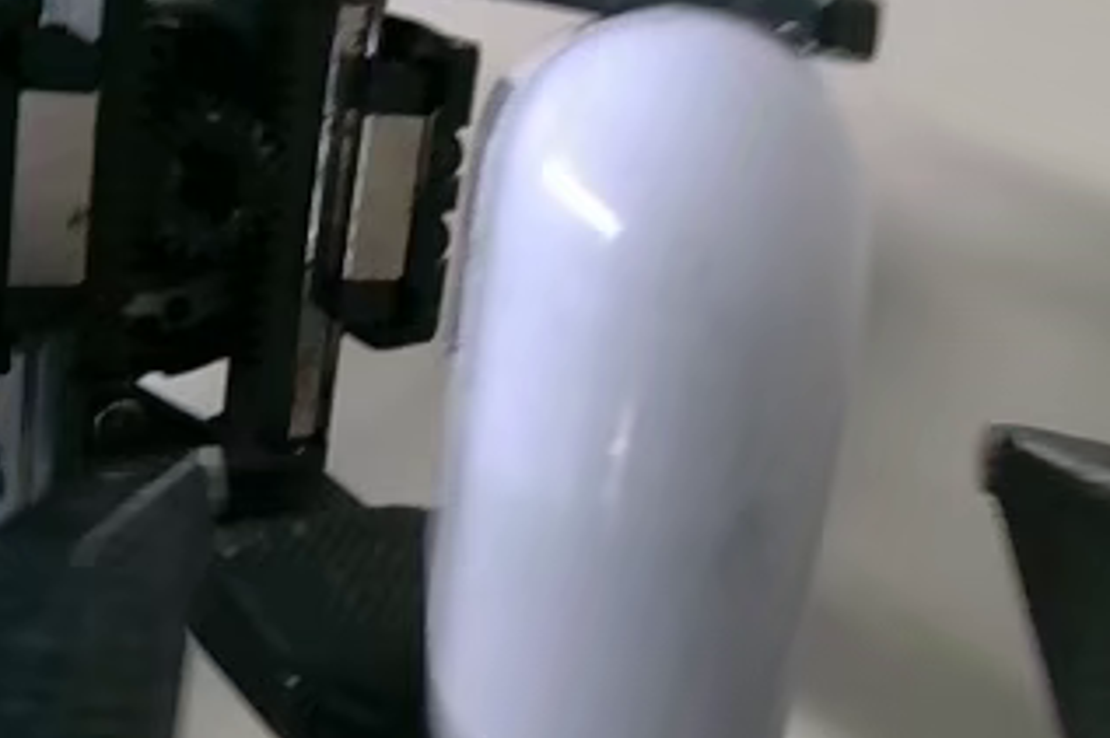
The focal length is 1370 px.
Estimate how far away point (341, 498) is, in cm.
17.0
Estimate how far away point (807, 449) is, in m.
0.075
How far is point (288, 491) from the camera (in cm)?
16.1
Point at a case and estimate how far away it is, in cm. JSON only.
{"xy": [646, 452], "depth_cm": 7.3}
